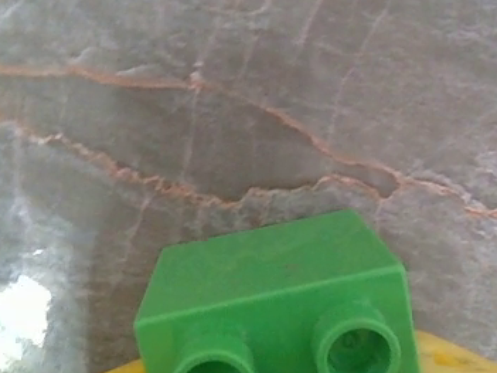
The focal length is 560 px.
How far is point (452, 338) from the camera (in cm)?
9.9
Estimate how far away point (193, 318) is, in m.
0.064
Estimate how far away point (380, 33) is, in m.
0.089
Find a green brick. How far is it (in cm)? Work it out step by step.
Position in the image: (278, 343)
Edges: (144, 363), (409, 306)
Size in the image = sqrt((409 - 144)^2 + (363 - 306)^2) = 271 px
Physical size ≈ 3.1 cm
Distance from the camera = focal length * physical size / size in the image = 560 * 3.1 / 271 = 6.4 cm
